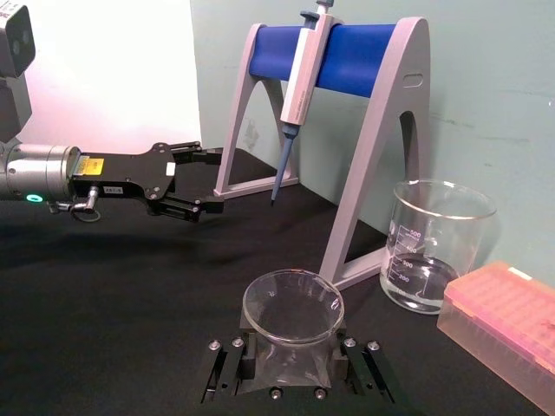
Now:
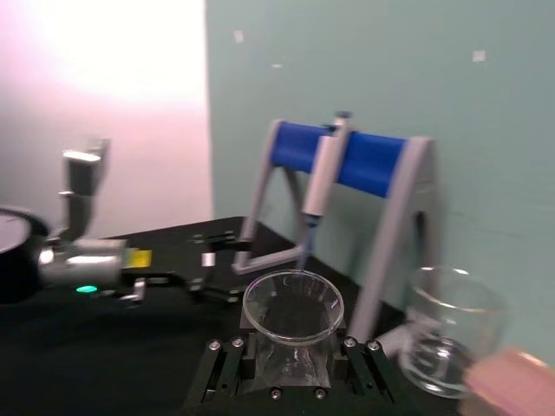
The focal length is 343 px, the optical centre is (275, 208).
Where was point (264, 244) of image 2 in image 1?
[248, 172]
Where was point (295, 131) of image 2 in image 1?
[274, 34]
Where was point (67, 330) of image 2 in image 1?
[30, 252]
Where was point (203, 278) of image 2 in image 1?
[163, 187]
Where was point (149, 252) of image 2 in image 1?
[101, 160]
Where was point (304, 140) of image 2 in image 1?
[284, 44]
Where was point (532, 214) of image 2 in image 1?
[538, 113]
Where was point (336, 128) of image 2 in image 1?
[316, 18]
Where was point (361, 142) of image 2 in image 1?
[344, 35]
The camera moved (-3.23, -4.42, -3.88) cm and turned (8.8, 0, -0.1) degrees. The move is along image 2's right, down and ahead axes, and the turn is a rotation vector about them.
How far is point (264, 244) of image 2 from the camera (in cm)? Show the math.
Match in image 1: (248, 172)
Lens distortion: small
Corrected for the turn = (248, 172) rotated by (-8.8, 0, 0.1) degrees = (248, 225)
Shift in y = 225 − 244 = -19 px
Pixels from centre = 225 − 208 = 17 px
Depth = (focal length × move down − pixels from centre × move ahead) / shift = (343 × (-4.42) − 17 × (-3.88)) / (-19) = (-1516.06 − (-65.96)) / (-19) = -1450.1 / (-19) = 76.3 cm
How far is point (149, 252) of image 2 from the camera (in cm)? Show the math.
Match in image 1: (101, 160)
Lens distortion: small
Corrected for the turn = (101, 160) rotated by (-8.8, 0, 0.1) degrees = (103, 213)
Shift in x = 103 − 149 = -46 px
Pixels from centre = 103 − 275 = -172 px
Depth = (focal length × move right − pixels from centre × move ahead) / shift = (343 × (-3.23) − (-172) × (-3.88)) / (-46) = (-1107.89 − 667.36) / (-46) = -1775.25 / (-46) = 38.6 cm
